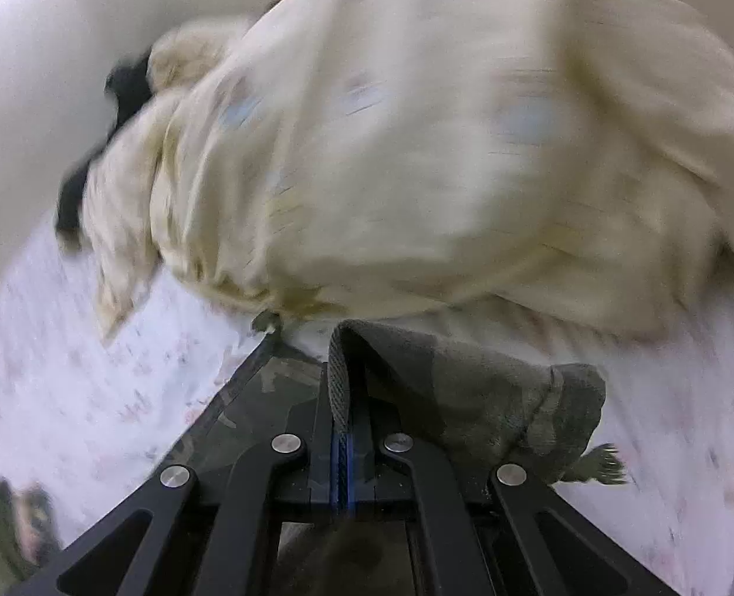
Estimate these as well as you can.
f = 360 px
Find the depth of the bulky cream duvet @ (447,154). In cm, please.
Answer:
20.0 cm
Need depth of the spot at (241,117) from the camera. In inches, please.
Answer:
9.9 in
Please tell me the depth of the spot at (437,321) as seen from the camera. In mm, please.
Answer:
341 mm
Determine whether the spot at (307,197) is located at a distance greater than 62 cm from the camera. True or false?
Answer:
false
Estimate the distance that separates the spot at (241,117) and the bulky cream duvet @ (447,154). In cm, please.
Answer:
16.8 cm
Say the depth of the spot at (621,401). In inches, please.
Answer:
9.6 in
